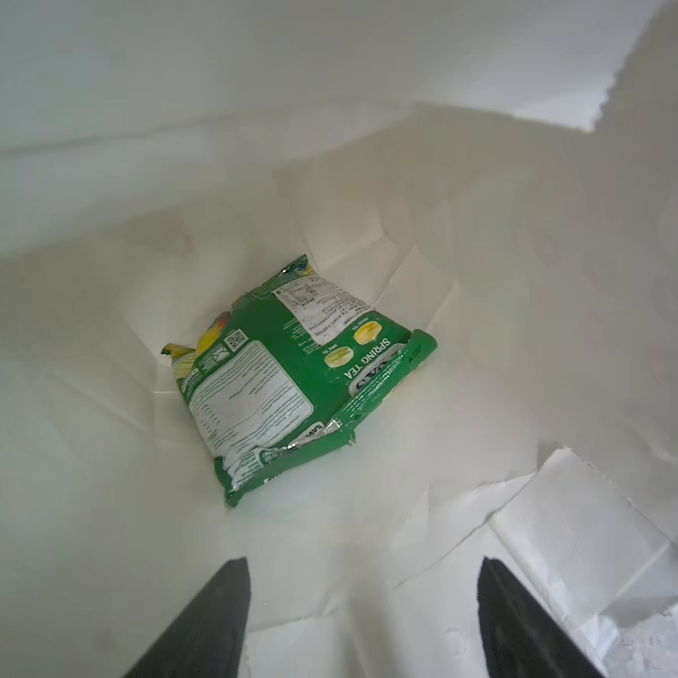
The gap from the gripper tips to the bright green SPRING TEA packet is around 162 mm.
